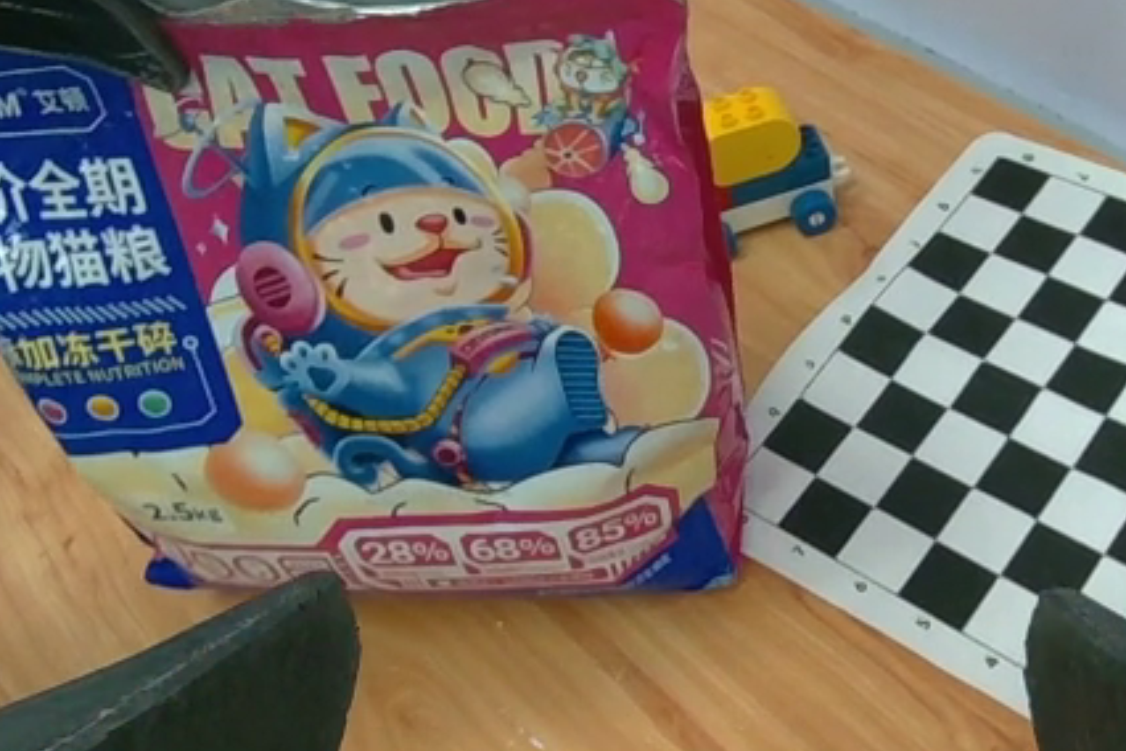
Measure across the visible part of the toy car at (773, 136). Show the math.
Real span ≈ 8.3 cm
Edges: (763, 88), (791, 220)
Span in the image = √((791 - 763)² + (220 - 88)²) = 135 px
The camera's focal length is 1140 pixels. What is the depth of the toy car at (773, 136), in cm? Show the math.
Distance = focal length × real span / span in the image = 1140 × 8.3 / 135 = 70.1 cm
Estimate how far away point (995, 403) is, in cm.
61.7
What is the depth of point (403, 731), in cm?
56.2
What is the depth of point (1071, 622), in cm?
12.8
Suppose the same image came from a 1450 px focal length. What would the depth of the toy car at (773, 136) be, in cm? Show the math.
Distance = focal length × real span / span in the image = 1450 × 8.3 / 135 = 89.1 cm
